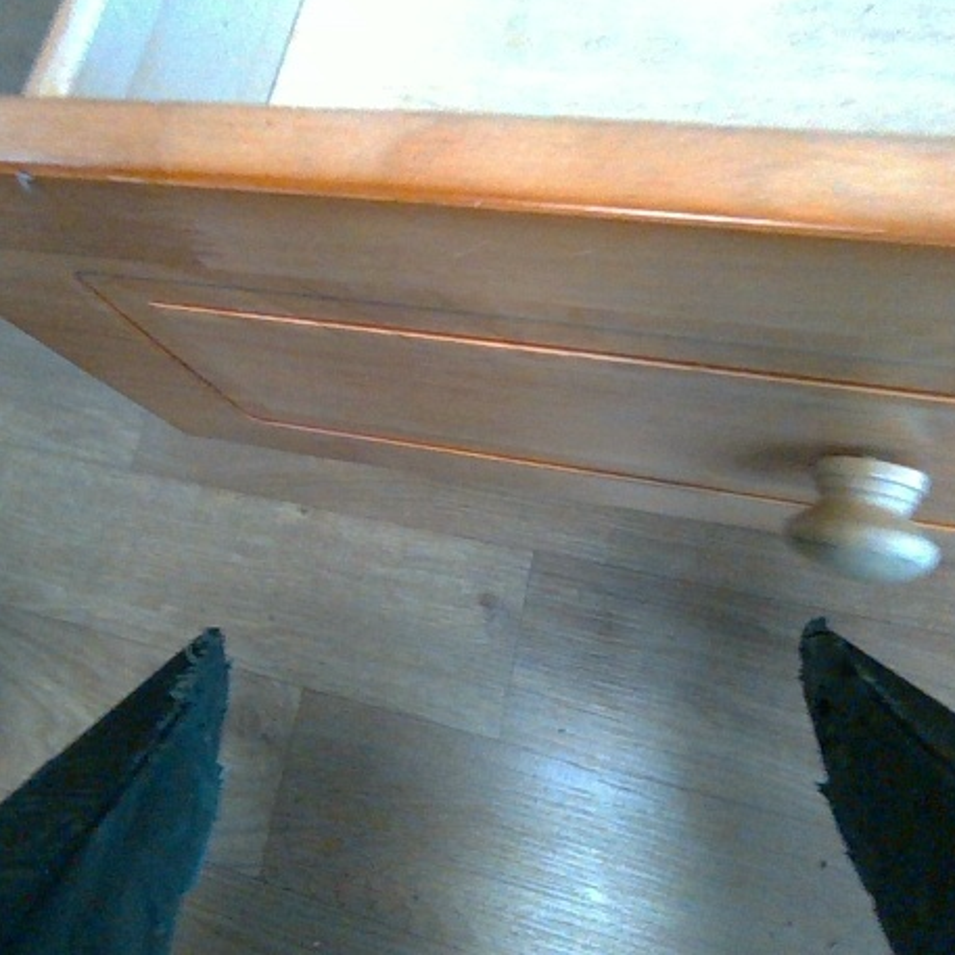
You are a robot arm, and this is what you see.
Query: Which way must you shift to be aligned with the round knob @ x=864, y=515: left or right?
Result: right
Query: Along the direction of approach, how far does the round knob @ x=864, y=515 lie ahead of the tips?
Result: about 4.4 centimetres
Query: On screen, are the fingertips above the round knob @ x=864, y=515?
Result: no
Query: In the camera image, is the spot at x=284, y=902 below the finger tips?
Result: yes
